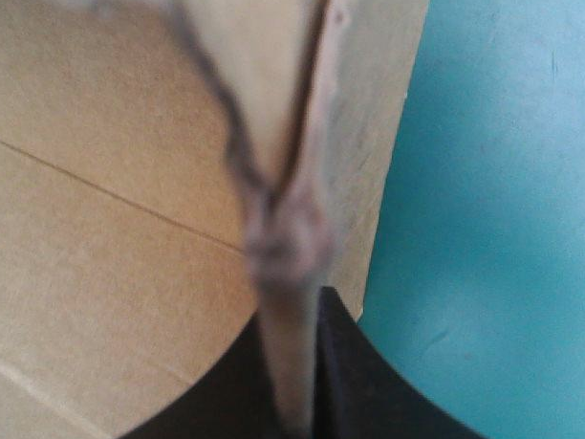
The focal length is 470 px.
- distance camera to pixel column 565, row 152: 7 in
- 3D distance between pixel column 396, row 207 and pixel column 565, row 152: 3 in
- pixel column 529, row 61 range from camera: 7 in
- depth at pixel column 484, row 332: 8 in
